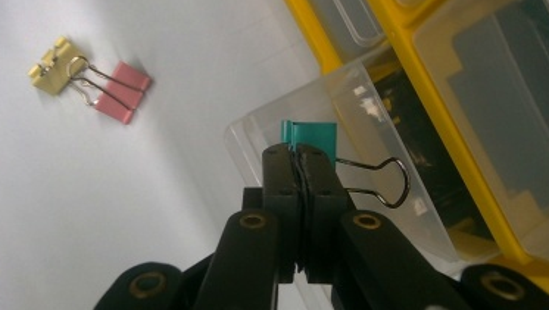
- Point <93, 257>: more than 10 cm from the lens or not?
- yes
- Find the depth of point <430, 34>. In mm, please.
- Depth: 143 mm.
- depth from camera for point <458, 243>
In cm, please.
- Somewhere near 18.4 cm.
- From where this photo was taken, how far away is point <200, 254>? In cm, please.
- 26.0 cm.
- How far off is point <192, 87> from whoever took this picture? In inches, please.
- Roughly 10.4 in.
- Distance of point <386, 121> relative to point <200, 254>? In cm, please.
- approx 18.1 cm
